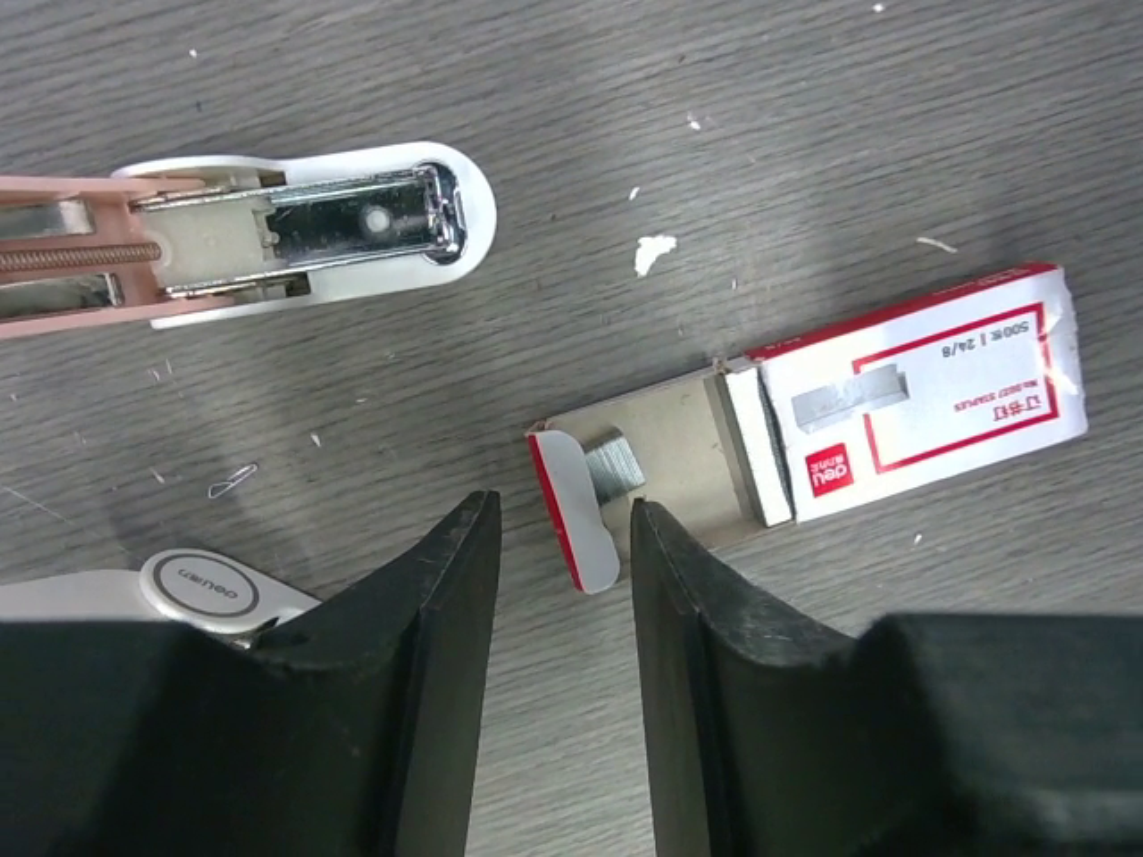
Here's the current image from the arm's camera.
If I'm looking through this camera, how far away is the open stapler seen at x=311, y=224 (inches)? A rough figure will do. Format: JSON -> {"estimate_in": 5}
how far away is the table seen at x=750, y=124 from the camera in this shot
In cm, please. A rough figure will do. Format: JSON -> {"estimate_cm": 15}
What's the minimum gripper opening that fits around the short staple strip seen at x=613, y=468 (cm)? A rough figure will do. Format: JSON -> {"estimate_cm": 1}
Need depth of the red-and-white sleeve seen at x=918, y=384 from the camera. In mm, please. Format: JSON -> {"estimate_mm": 150}
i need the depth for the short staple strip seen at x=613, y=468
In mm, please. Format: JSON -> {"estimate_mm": 157}
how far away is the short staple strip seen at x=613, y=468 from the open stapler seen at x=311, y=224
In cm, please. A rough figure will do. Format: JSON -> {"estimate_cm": 8}
